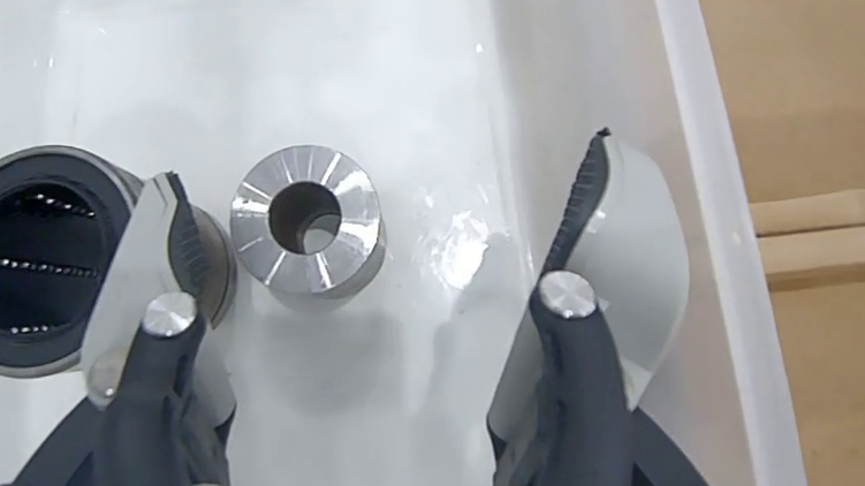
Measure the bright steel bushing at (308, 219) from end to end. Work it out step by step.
Real span ≈ 3.8 cm
Opposite edges: (308, 145), (308, 296)
Span in the image = 296 - 145 = 151 px
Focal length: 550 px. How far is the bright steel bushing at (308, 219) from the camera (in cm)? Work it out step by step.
Distance from the camera = focal length × real span / span in the image = 550 × 3.8 / 151 = 13.8 cm
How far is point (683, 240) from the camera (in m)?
0.092
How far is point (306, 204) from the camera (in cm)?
14.6
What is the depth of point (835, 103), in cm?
18.4
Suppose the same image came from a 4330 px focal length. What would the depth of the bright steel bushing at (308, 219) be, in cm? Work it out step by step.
Distance from the camera = focal length × real span / span in the image = 4330 × 3.8 / 151 = 109.0 cm
